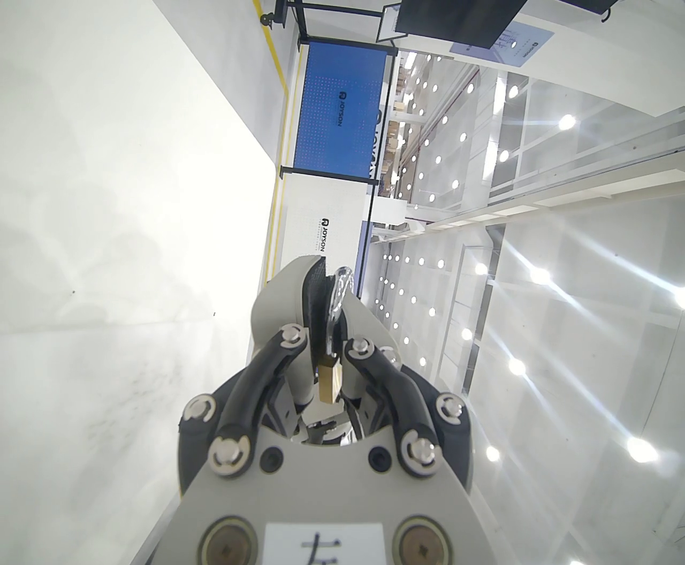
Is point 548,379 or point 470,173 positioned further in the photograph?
point 470,173

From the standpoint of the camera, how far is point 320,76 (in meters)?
2.870

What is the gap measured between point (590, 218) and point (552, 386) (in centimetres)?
342.9

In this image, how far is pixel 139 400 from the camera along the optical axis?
26.3cm

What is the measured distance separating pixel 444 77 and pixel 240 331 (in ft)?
26.569

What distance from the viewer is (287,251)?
3307mm

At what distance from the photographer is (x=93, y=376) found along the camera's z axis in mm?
200

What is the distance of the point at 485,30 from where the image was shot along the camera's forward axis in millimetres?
1829

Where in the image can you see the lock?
[329, 383]

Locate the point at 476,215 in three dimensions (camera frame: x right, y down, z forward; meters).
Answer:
(3.354, -1.602, 5.949)

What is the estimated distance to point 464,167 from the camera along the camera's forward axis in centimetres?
612.6

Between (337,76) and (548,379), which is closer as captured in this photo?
(337,76)

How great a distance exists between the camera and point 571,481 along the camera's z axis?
459.9cm

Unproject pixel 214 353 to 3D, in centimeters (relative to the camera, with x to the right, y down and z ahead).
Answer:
(-21.0, 12.3, 44.7)

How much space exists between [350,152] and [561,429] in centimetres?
666.5

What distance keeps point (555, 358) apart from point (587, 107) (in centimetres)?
456.8

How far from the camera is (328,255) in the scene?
10.752 ft

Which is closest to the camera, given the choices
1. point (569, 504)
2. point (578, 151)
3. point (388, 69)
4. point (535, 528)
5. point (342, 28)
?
point (342, 28)

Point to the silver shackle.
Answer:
(340, 292)
